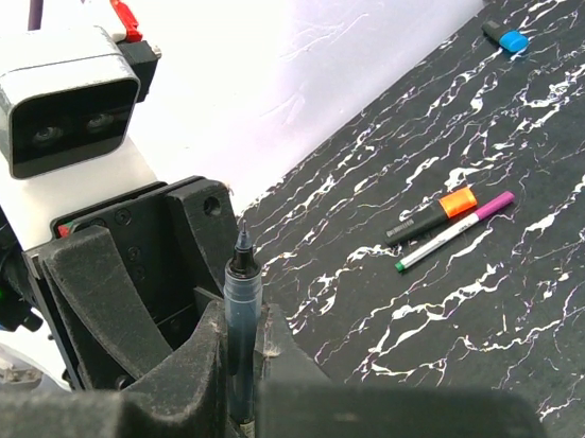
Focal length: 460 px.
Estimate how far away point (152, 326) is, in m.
0.156
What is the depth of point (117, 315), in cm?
15.0
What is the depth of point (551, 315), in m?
0.389
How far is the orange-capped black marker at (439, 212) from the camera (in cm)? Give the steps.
Real size ~ 10.4 cm
Endpoints: (387, 241), (472, 194)
Size in pixels = sqrt((472 - 387)**2 + (241 - 194)**2) = 97 px
Distance = focal length * real size / size in pixels = 460 * 10.4 / 97 = 49.3 cm
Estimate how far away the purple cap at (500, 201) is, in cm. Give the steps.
Real size ~ 4.2 cm
Endpoints: (478, 216), (513, 194)
Size in pixels = sqrt((513 - 478)**2 + (216 - 194)**2) = 41 px
Distance = focal length * real size / size in pixels = 460 * 4.2 / 41 = 47.1 cm
